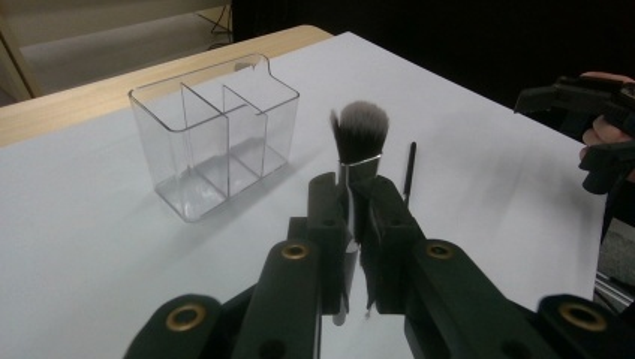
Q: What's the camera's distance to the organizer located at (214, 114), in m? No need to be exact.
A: 0.25 m.
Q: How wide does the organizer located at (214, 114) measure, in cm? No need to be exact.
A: 13 cm.
